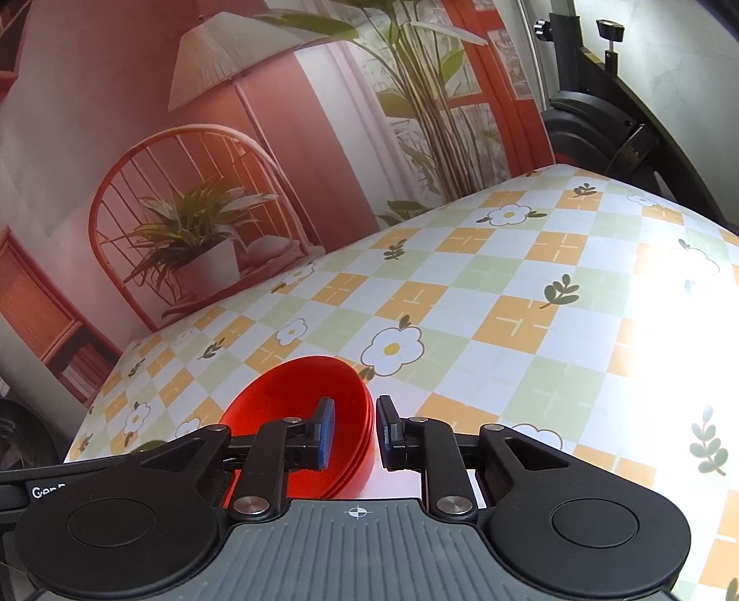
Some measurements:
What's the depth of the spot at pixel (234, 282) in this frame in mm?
~649 mm
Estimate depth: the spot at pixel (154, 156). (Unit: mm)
~468 mm
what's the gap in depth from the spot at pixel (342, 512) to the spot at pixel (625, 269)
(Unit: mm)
~175 mm
